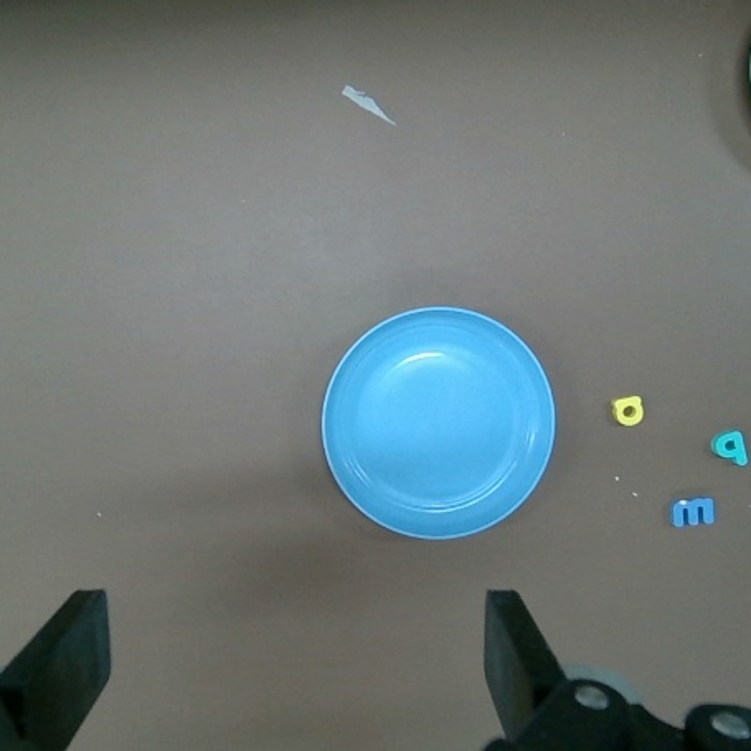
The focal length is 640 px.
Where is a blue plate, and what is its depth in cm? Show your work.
Pixel: (438, 411)
Opposite edges: (322, 423), (553, 423)
Apparent span = 553 − 322 = 231 px
Real span ≈ 19.7 cm
Depth = focal length × real span / apparent span = 640 × 19.7 / 231 = 54.6 cm
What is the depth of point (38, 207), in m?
0.551
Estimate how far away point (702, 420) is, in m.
0.568
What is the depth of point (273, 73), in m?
0.549
